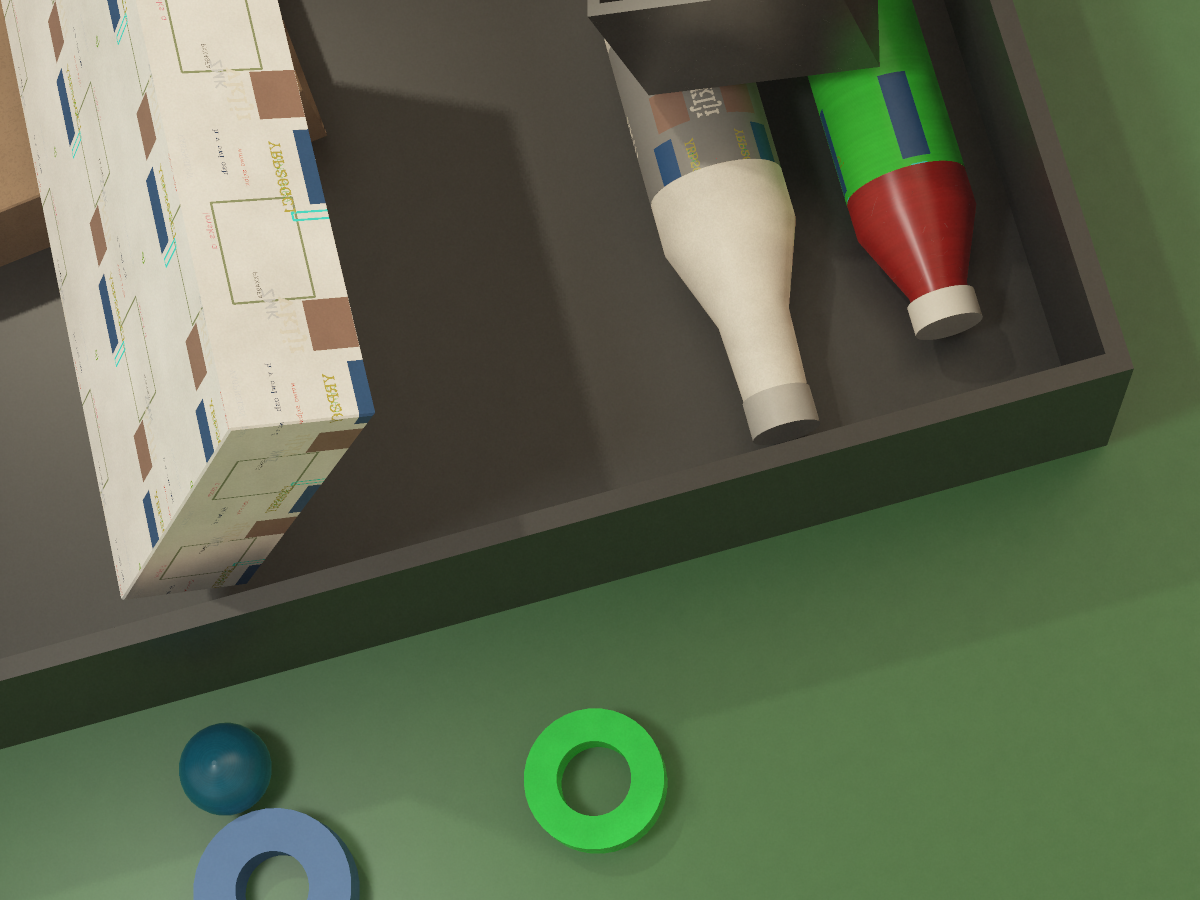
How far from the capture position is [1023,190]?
1108mm

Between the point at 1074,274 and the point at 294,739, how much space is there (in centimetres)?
39.2

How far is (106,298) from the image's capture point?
1033mm

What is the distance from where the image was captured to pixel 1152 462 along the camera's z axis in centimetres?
112.5

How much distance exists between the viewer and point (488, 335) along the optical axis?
116.8cm

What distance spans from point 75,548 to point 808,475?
34.3 centimetres

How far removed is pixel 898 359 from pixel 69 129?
0.37m

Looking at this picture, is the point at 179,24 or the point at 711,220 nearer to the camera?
the point at 179,24

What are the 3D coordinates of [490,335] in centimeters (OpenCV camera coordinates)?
(-5.0, -5.2, 116.7)

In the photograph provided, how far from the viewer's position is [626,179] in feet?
3.87

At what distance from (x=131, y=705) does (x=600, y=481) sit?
228mm

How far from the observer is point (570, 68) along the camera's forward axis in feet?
3.92

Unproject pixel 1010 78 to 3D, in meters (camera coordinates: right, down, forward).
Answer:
(0.169, -0.153, 1.061)

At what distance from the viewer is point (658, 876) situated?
110.2cm

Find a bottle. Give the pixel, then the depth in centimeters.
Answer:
(904,173), 111.0 centimeters

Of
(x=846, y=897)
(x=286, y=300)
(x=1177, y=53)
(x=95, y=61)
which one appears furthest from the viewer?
(x=1177, y=53)

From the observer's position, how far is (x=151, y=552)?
3.320 ft

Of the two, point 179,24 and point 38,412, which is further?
point 38,412
